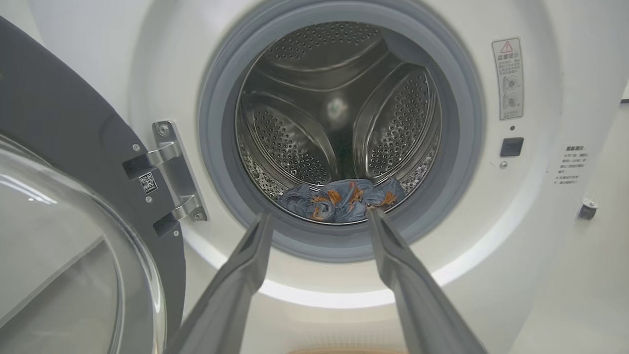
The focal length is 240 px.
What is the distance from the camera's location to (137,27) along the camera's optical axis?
236 millimetres

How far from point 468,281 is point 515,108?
0.808ft

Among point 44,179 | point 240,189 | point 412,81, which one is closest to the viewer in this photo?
point 44,179

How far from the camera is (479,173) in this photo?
11.61 inches

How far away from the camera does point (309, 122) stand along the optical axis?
0.64m

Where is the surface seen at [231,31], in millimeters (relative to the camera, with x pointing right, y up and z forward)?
(-82, 144, 247)

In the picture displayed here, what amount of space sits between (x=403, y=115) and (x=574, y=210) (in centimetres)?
40.5

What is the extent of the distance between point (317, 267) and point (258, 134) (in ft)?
1.37

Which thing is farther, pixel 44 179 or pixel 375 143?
pixel 375 143

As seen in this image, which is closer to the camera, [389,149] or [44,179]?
[44,179]

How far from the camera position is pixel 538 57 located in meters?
0.23

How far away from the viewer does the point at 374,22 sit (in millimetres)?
242

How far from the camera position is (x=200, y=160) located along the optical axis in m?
0.31

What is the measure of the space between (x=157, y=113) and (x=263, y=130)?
39.4 centimetres

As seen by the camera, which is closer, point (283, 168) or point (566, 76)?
point (566, 76)

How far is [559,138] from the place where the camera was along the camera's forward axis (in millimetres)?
246

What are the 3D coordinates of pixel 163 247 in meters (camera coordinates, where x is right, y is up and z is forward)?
(-0.171, -0.081, 0.273)

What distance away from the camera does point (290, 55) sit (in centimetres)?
57.6

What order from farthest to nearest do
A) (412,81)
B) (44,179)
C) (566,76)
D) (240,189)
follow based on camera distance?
(412,81) > (240,189) > (566,76) > (44,179)

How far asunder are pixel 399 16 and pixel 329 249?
12.24 inches

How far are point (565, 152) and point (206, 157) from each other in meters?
0.40

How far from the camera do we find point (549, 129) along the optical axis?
0.25m

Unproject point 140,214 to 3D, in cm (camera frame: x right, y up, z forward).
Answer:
(-17.9, -3.9, 24.8)
